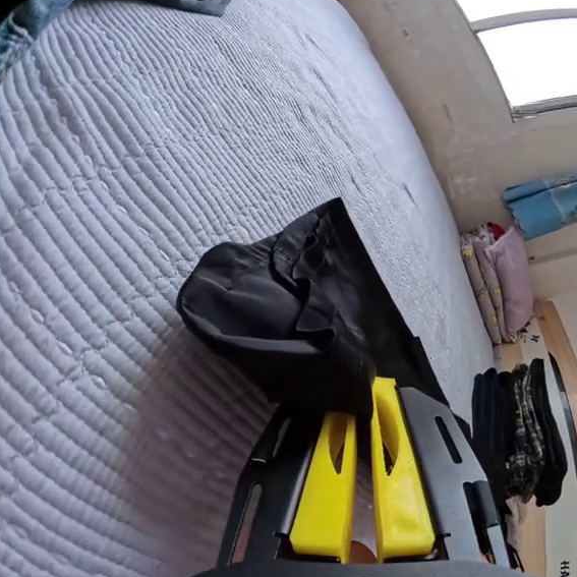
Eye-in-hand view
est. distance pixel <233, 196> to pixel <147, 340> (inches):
5.3
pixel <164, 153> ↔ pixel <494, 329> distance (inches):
77.6
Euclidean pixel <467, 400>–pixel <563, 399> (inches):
43.2
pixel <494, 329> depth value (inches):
60.3
